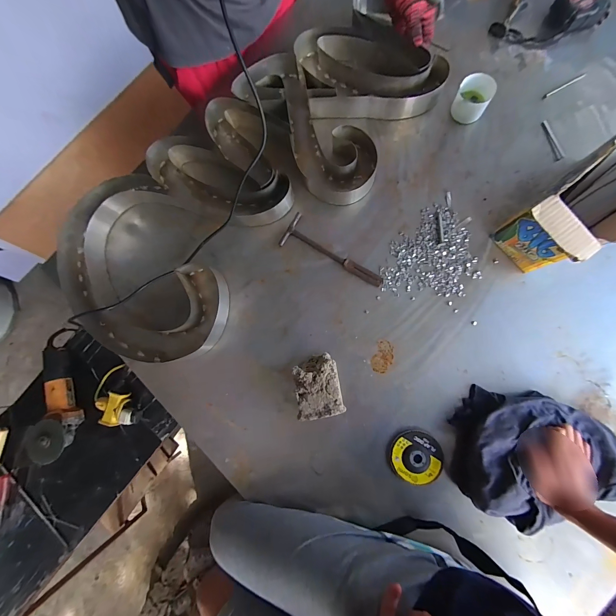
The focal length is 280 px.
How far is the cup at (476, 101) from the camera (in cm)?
56.3
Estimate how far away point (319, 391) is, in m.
0.482
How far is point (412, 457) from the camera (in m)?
0.501
